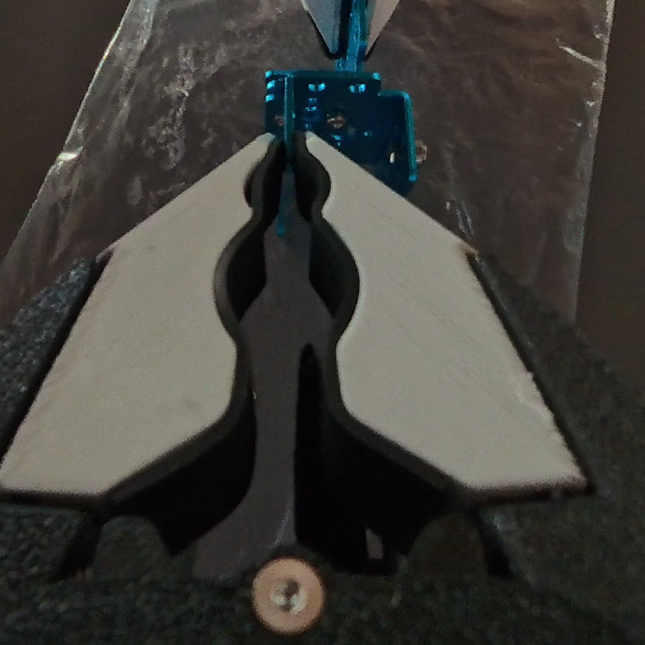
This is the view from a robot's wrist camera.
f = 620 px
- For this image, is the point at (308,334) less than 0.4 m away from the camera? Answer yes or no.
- yes
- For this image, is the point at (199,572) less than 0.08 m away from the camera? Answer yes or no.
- no
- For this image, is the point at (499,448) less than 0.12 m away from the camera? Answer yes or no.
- yes
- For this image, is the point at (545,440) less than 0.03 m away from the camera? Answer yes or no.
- no
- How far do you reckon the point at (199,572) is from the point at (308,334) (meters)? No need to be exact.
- It's about 0.07 m.
